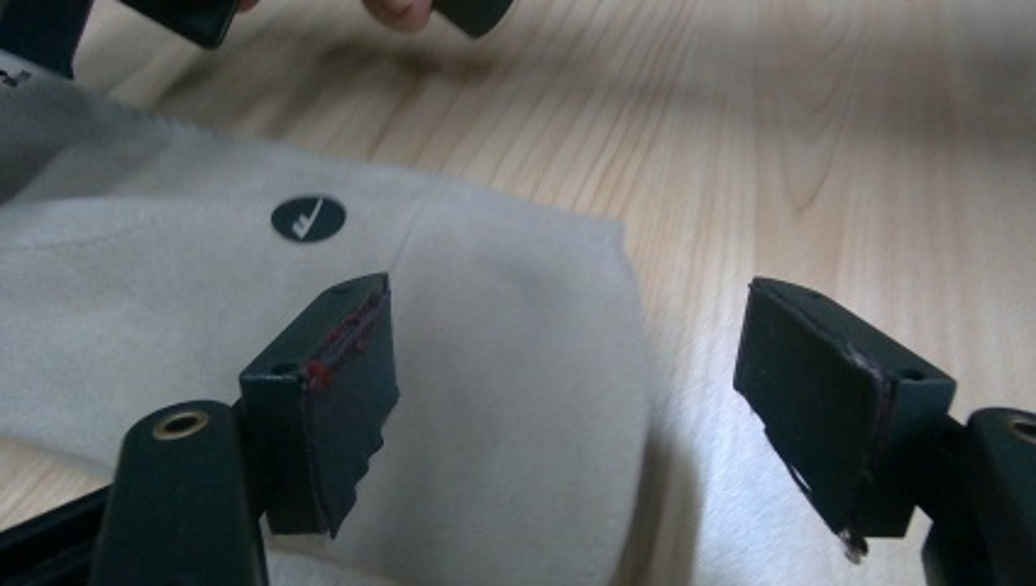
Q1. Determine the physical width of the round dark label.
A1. Approximately 1.7 cm.

